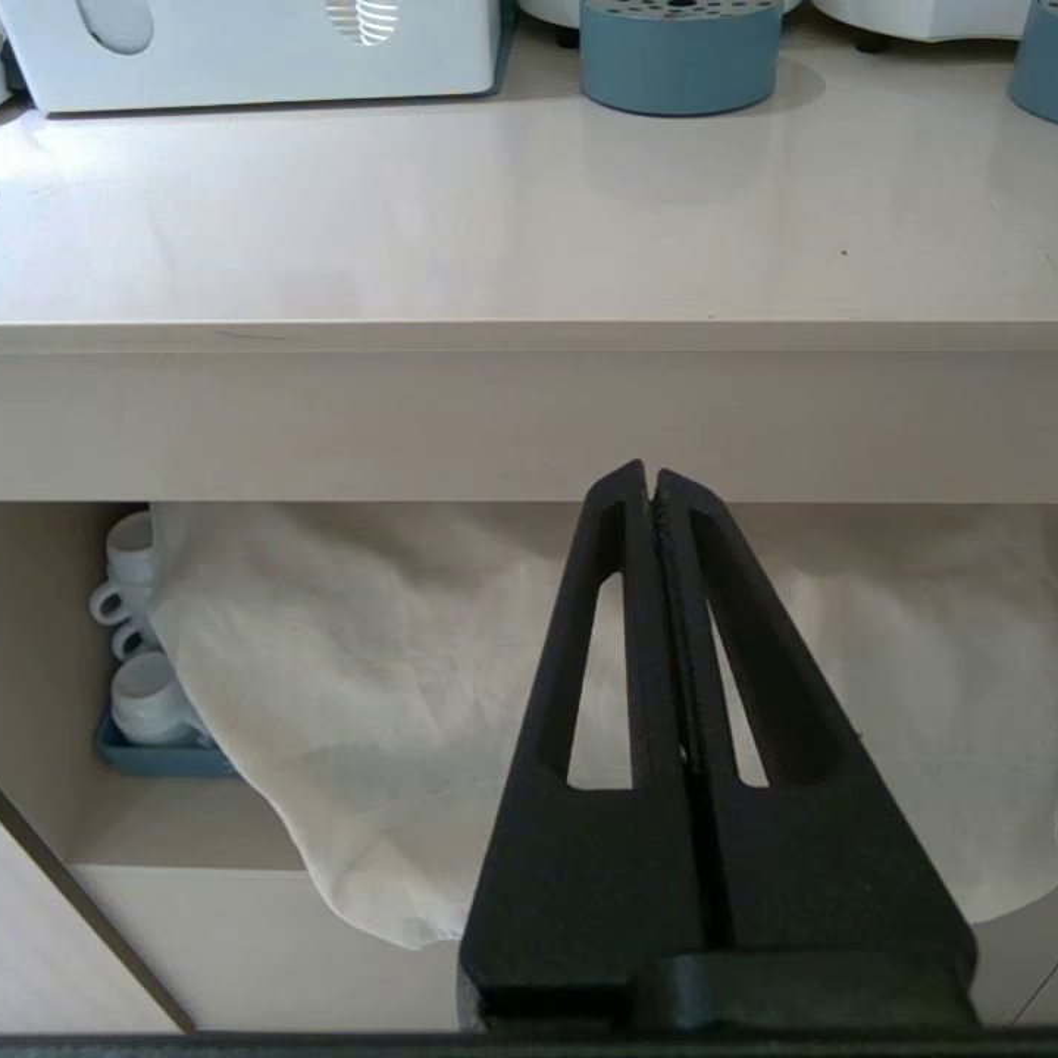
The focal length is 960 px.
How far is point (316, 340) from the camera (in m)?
0.39
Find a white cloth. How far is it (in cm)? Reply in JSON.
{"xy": [348, 612], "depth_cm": 70.9}
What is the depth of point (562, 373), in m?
0.40
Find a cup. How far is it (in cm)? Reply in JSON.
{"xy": [152, 710], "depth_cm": 76.5}
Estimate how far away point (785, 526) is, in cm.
69.0
